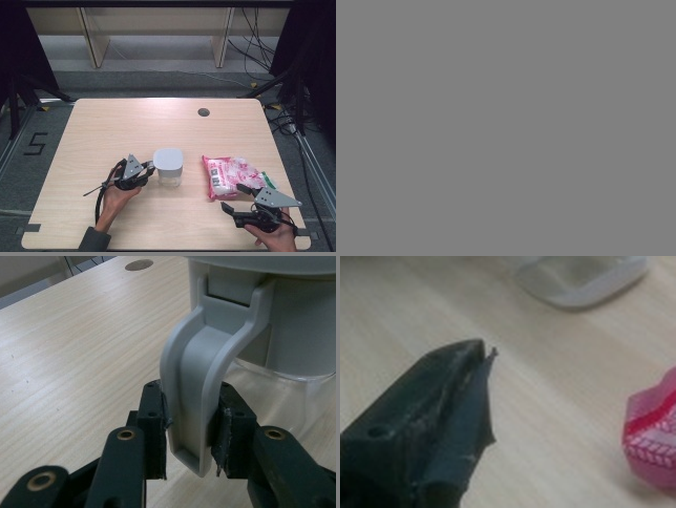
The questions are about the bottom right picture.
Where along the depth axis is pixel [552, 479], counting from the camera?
0.196 metres from the camera.
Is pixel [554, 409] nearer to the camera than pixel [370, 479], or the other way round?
Pixel [370, 479], by the look of it.
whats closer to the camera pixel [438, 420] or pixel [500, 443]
The closer one is pixel [438, 420].
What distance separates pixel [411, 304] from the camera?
Approximately 0.298 metres.
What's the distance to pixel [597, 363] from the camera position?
Looks like 0.235 metres.
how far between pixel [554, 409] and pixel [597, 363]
My estimate is 0.033 metres.
